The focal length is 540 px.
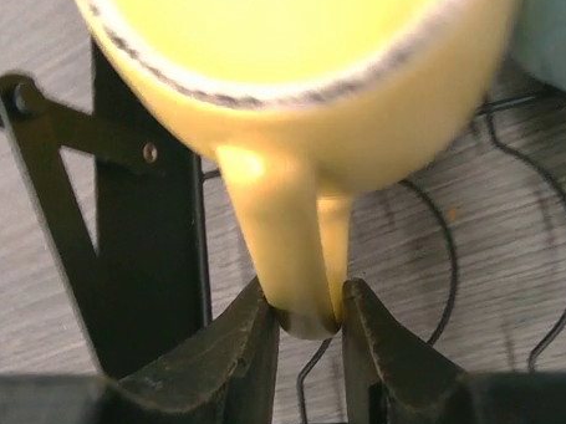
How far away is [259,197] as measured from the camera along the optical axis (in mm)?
86

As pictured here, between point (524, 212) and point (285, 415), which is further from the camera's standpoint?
point (285, 415)

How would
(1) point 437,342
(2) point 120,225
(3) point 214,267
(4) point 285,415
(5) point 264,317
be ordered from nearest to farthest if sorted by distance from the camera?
(5) point 264,317 → (2) point 120,225 → (1) point 437,342 → (4) point 285,415 → (3) point 214,267

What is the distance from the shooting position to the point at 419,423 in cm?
4.4

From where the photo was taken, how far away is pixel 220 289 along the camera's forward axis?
0.713 ft

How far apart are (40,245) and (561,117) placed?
23.4 centimetres

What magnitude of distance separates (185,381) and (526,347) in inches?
5.11

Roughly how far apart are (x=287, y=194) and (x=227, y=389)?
1.26 inches

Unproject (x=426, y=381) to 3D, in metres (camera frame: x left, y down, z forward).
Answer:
(-0.020, 0.023, 0.072)

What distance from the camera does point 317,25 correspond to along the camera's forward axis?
0.071m

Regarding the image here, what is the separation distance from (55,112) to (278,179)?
0.078m

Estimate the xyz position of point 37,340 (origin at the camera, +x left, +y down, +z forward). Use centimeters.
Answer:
(11.5, 6.0, 26.0)

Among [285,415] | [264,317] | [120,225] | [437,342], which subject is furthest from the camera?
[285,415]

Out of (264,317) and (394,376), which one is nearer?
(394,376)

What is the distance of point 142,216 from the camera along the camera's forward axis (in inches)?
6.43

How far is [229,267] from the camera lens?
8.54 inches

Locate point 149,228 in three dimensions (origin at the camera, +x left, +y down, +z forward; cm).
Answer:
(4.0, 0.5, 16.5)

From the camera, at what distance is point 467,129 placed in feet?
0.594

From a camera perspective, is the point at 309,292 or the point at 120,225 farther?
the point at 120,225

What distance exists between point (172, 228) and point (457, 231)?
9.5 centimetres

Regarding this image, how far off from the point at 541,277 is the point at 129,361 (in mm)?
126

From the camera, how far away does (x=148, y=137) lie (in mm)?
169

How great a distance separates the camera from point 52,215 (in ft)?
0.424
